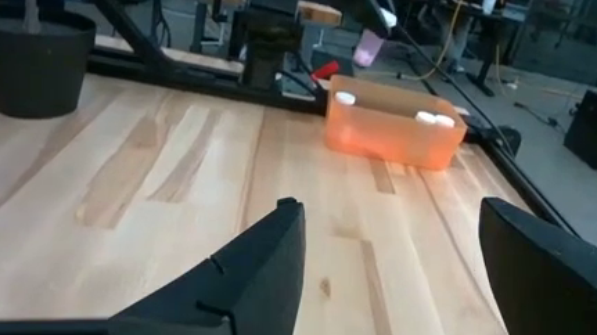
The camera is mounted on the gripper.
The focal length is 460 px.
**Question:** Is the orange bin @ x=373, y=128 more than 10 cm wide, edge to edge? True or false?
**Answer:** true

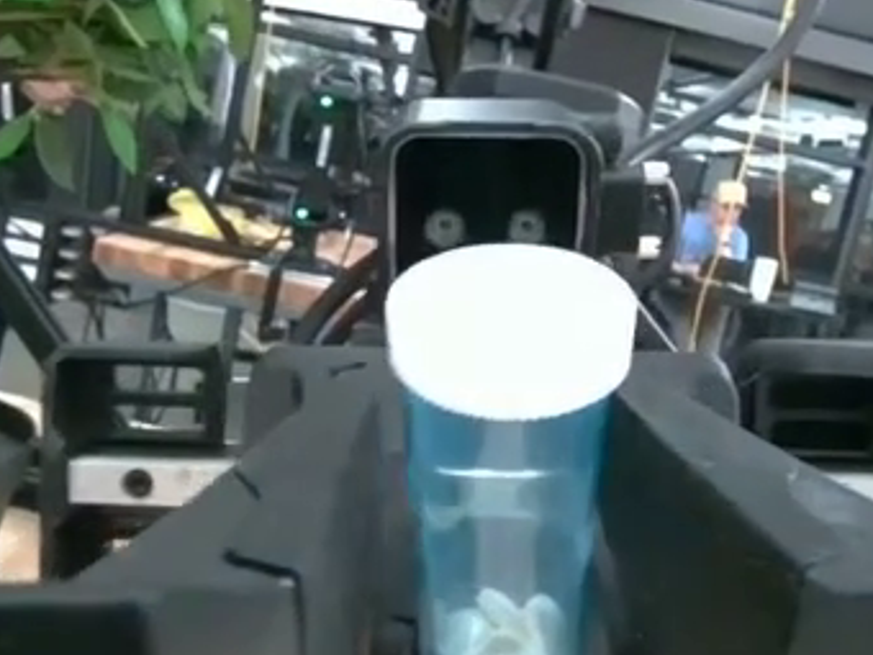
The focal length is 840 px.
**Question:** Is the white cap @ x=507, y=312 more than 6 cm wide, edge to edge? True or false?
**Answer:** false

